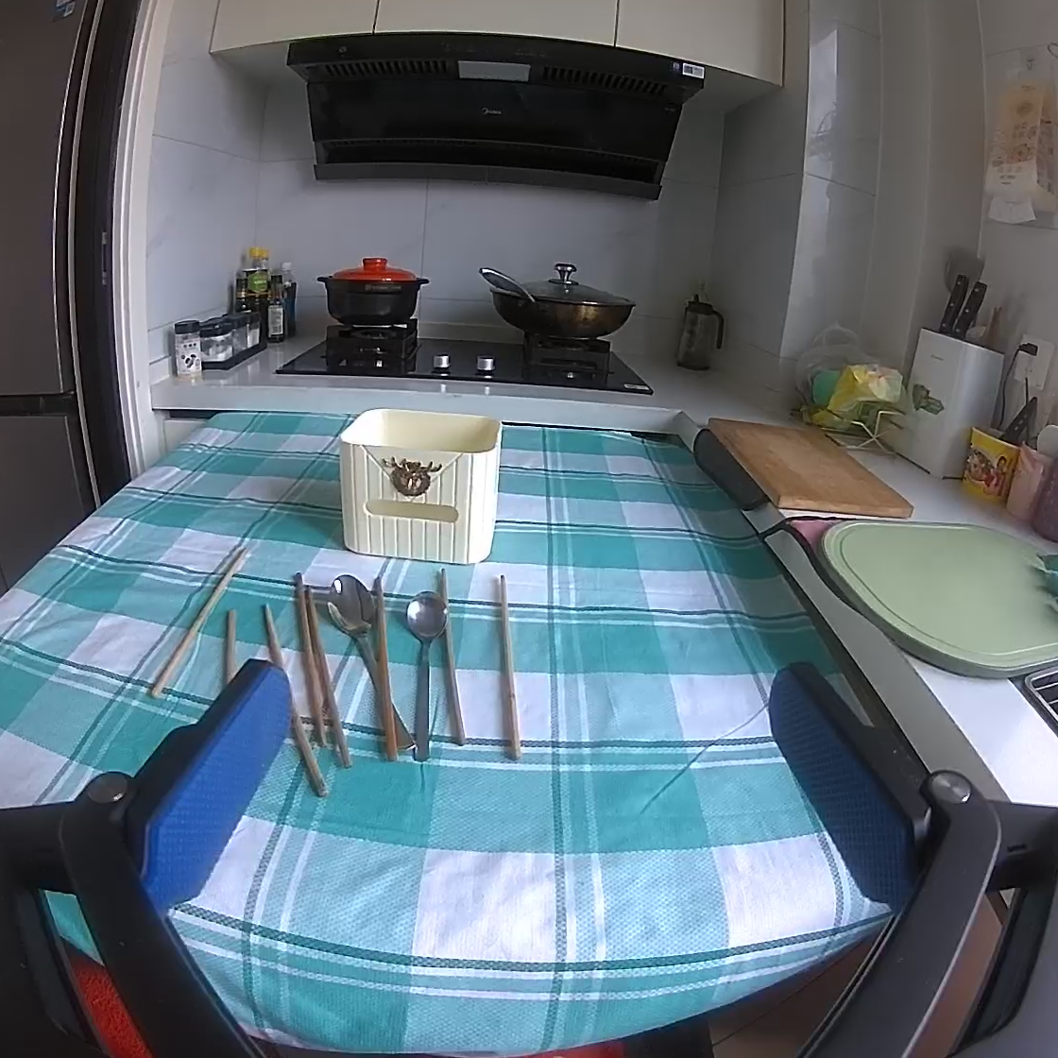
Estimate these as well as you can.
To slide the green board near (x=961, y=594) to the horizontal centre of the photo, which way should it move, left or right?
Left.
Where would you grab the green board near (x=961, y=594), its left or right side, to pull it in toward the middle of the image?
Left.
